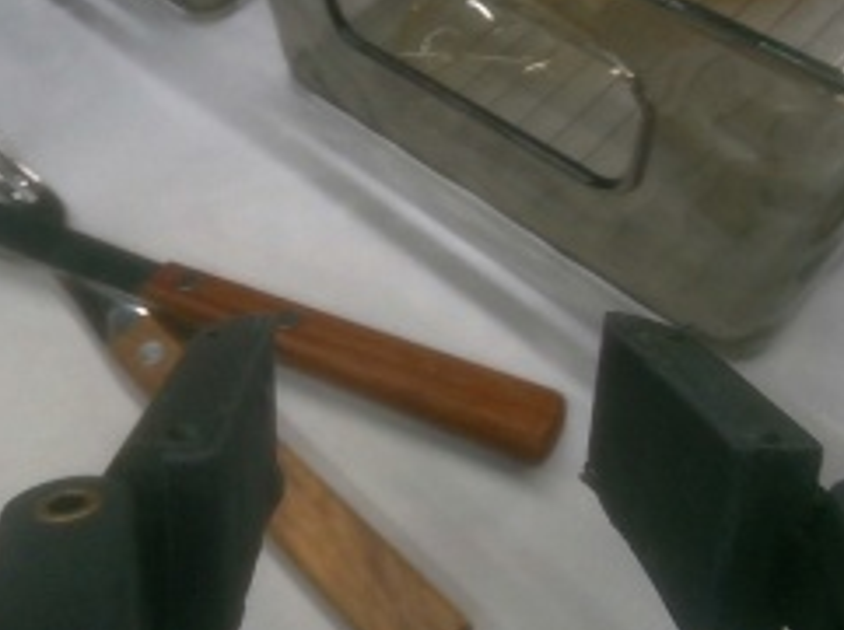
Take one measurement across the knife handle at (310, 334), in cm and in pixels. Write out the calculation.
Real size ≈ 9.7 cm
Opposite edges: (156, 273), (556, 433)
Size in the image = √((556 − 156)² + (433 − 273)²) = 431 px
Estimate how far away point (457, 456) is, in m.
0.160
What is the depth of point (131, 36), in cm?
24.6
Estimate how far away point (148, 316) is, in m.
0.174
